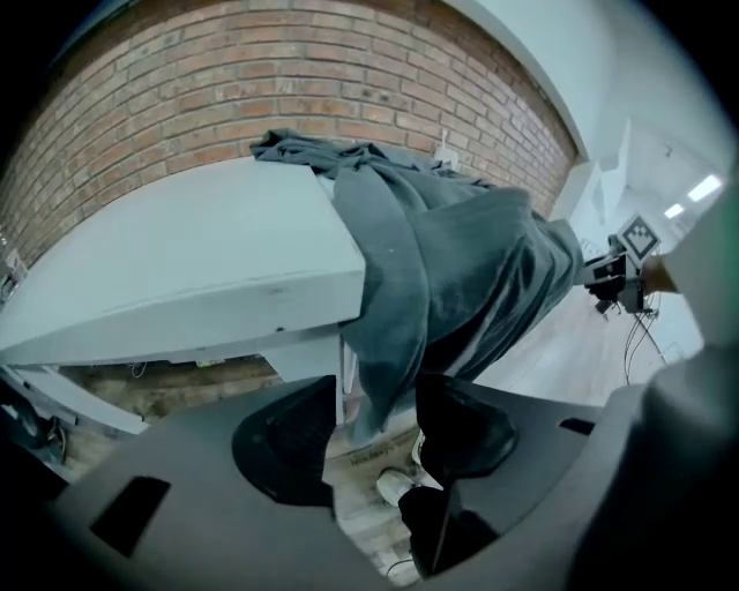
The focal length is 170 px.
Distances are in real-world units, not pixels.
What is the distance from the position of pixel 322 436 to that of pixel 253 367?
0.84 metres

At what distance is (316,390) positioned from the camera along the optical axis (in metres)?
0.07

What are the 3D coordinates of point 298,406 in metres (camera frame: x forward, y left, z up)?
(0.055, 0.028, -0.042)

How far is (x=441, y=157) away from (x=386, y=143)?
0.20 metres

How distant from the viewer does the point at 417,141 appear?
50.1cm

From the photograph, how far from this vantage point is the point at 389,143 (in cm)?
48.5

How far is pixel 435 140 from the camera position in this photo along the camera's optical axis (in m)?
0.51

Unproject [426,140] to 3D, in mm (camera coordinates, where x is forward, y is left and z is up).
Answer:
(505, -198, 567)

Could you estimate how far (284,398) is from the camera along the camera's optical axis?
0.06m

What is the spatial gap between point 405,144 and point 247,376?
1.14 m

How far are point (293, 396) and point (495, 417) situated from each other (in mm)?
73

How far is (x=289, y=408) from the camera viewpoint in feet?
0.17

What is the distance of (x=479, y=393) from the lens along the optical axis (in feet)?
0.19

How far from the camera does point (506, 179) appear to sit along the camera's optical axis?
731 mm

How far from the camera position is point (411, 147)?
513mm

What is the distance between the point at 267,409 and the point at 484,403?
0.08 meters

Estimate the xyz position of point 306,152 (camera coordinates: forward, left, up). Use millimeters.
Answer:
(196, 93, 197)
